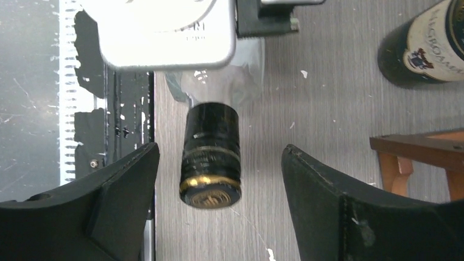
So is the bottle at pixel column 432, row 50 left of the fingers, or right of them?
right
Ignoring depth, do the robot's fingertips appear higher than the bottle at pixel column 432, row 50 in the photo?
no
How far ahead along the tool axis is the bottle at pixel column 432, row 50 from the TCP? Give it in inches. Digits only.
3.9
